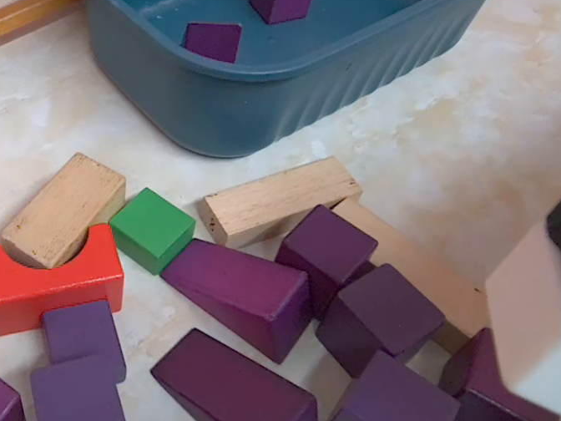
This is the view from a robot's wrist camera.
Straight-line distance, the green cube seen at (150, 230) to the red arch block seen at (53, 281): 0.057 m.
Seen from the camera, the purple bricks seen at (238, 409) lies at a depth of 0.215 m.
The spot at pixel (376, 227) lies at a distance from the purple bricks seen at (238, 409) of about 0.113 m.
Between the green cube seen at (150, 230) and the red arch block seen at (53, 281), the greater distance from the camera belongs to the green cube.
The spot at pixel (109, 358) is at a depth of 0.199 m.
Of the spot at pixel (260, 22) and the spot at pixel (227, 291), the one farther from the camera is the spot at pixel (260, 22).
